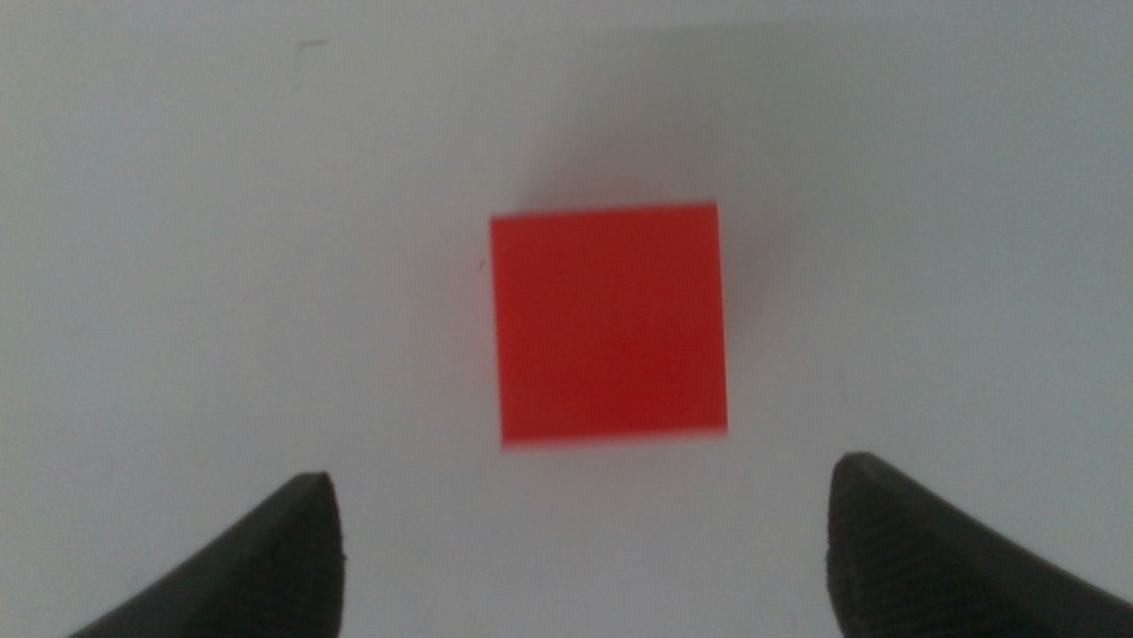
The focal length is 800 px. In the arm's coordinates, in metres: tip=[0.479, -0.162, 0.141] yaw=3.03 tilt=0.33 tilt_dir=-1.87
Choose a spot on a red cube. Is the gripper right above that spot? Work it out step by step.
Red cube: pixel (609, 323)
Spot straight below the gripper: (571, 455)
Gap right in the image ≈ 0.009 m
Gap up in the image ≈ 0.028 m
Image right, in the arm's axes = (cos(yaw), sin(yaw)) = (cos(3.03), sin(3.03)) = (-0.994, 0.111)
Image up, in the arm's axes = (-sin(yaw), cos(yaw)) = (-0.111, -0.994)
Move = gap right × image right + gap up × image up = 0.009 × (-0.994, 0.111) + 0.028 × (-0.111, -0.994) = (-0.012, -0.027) m
New position = tip + move = (0.479, -0.162) + (-0.012, -0.027) = (0.467, -0.189) m
Length of the move = √((-0.012)² + (-0.027)²) = 0.030 m
Lined up (within 0.02 m)? 0.030 ≥ 0.02, so no
